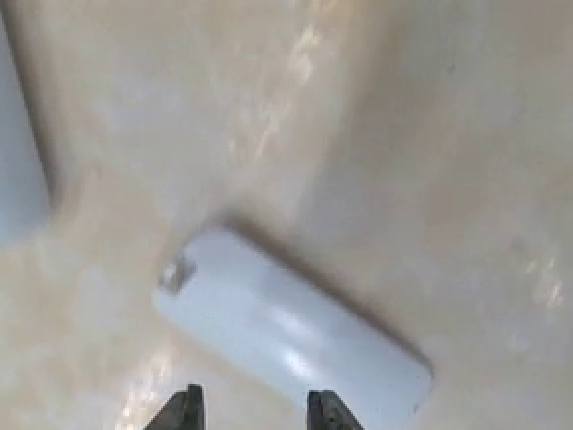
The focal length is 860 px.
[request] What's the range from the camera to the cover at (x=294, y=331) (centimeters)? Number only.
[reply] 18.6
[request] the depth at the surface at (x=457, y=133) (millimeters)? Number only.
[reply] 162
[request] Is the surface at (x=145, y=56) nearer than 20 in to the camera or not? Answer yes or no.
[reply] Yes
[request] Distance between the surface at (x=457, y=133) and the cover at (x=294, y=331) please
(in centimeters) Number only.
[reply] 5.6
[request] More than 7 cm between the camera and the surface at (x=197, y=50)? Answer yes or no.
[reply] Yes
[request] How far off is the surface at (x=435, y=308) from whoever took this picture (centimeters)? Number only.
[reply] 17.7
